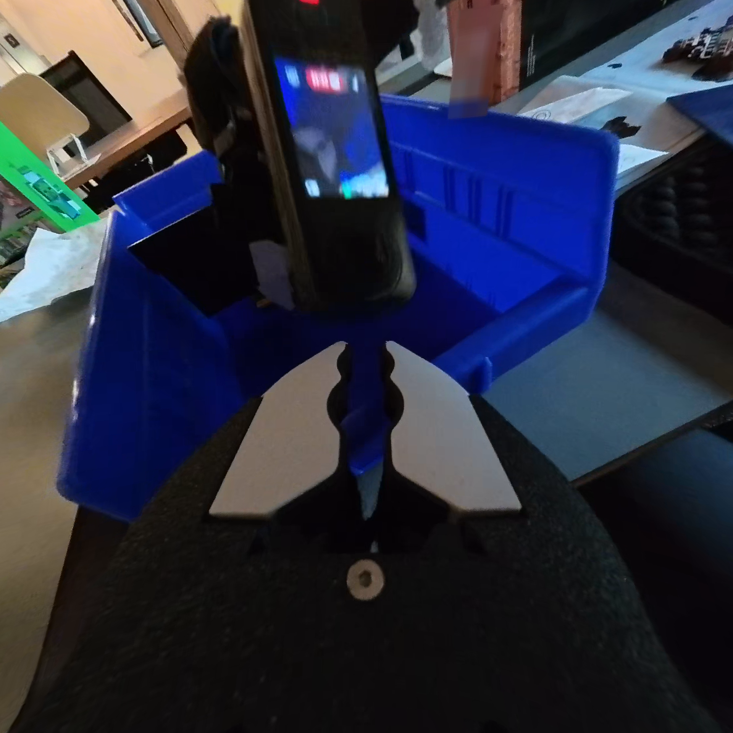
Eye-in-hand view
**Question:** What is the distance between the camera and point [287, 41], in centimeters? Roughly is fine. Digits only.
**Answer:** 10

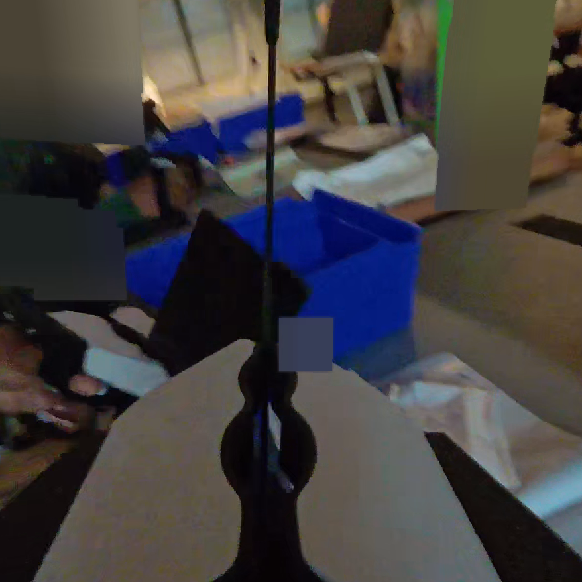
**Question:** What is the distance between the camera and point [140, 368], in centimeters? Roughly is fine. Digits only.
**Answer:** 28

